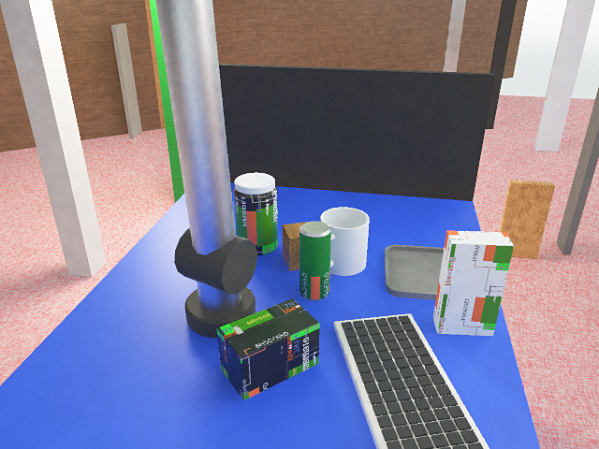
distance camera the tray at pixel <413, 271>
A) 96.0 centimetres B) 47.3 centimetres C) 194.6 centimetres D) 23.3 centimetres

A) 96.0 centimetres

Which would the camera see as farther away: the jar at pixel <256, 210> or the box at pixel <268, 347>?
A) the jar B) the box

A) the jar

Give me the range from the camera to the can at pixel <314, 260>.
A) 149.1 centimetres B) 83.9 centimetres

B) 83.9 centimetres

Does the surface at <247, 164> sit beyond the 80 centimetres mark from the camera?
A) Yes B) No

A) Yes

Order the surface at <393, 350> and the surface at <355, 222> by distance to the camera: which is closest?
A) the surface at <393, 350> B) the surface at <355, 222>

A) the surface at <393, 350>

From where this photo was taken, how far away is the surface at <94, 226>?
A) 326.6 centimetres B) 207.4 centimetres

B) 207.4 centimetres

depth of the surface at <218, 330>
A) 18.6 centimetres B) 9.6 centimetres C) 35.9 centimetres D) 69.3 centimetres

D) 69.3 centimetres

